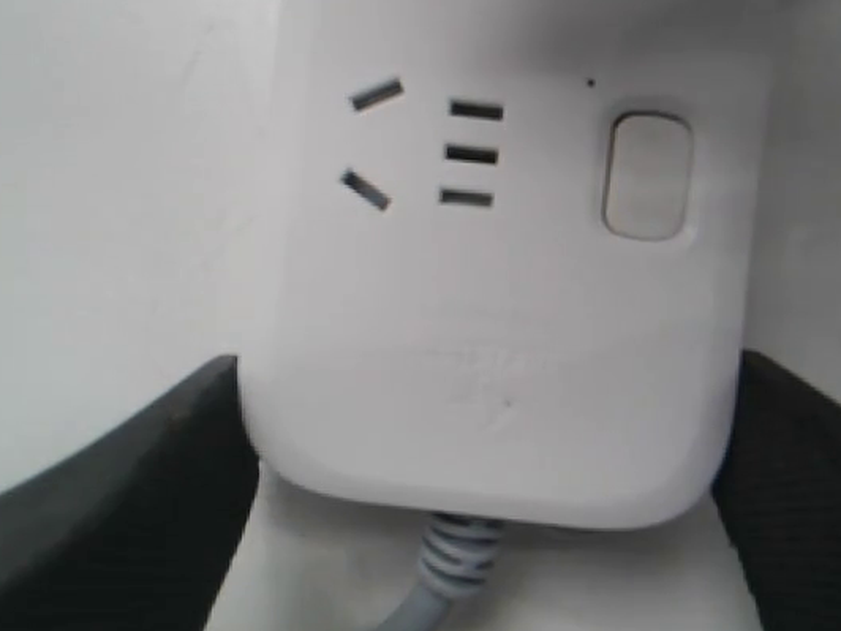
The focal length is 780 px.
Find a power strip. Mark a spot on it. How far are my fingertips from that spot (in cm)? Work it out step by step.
Where the fingertips would meet: pixel (490, 441), depth ≈ 12.0 cm
Power strip: pixel (525, 83), depth ≈ 10.6 cm
Ahead = object depth - fingertip depth = 10.6 - 12.0 = -1.4 cm
Right of the fingertips ≈ 0.5 cm
Down from the fingertips ≈ -5.2 cm
Total distance = √(ahead² + right² + down²) = √((-1.4)² + 0.5² + (-5.2)²) = 5.4 cm
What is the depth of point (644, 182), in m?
0.107
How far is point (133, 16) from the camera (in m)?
0.142
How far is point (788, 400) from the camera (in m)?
0.101
